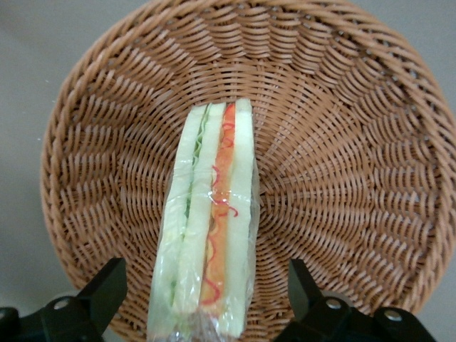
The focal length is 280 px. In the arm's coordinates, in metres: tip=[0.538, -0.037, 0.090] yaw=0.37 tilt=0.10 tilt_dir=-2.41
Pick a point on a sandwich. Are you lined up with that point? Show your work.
Sandwich: at (210, 221)
Where the gripper would land: (209, 263)
Gap right in the image ≈ 0.002 m
Gap up in the image ≈ 0.028 m
Image right, in the arm's axes = (cos(yaw), sin(yaw)) = (cos(0.37), sin(0.37)) = (0.932, 0.362)
Image up, in the arm's axes = (-sin(yaw), cos(yaw)) = (-0.362, 0.932)
Move = gap right × image right + gap up × image up = 0.002 × (0.932, 0.362) + 0.028 × (-0.362, 0.932) = (-0.008, 0.027) m
Goal = tip + move = (0.538, -0.037) + (-0.008, 0.027) = (0.530, -0.010) m
Length of the move = √((-0.008)² + 0.027²) = 0.028 m
Lined up (within 0.02 m)? 0.028 ≥ 0.02, so no
